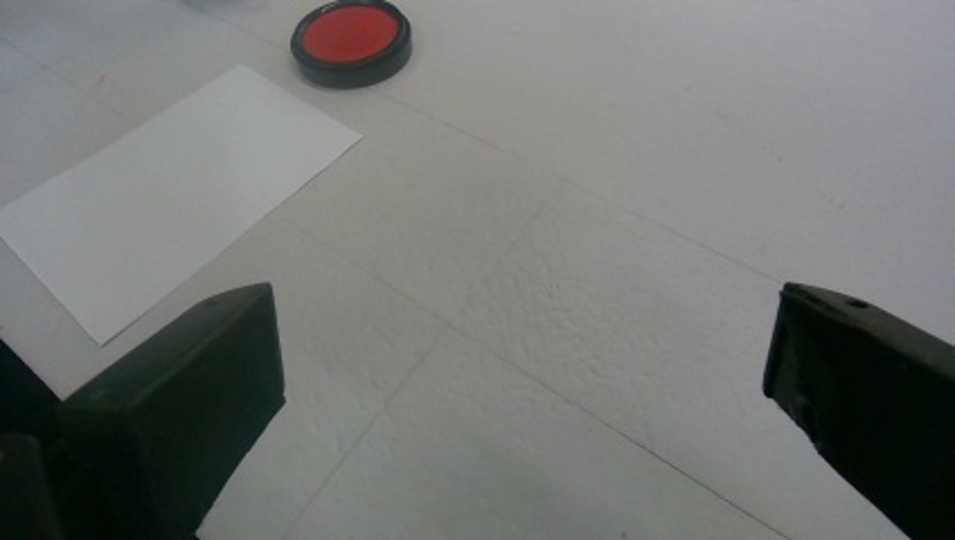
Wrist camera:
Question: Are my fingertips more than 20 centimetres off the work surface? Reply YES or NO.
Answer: NO

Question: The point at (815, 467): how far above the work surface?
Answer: 0.0 centimetres

